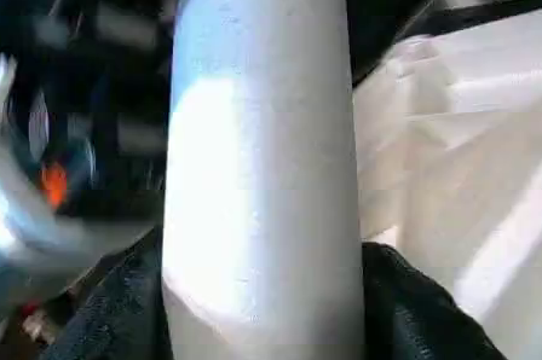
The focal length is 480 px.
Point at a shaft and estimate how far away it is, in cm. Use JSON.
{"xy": [263, 216], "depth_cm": 8.1}
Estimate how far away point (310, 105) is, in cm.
8.8
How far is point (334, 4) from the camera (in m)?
0.097
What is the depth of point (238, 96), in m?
0.088
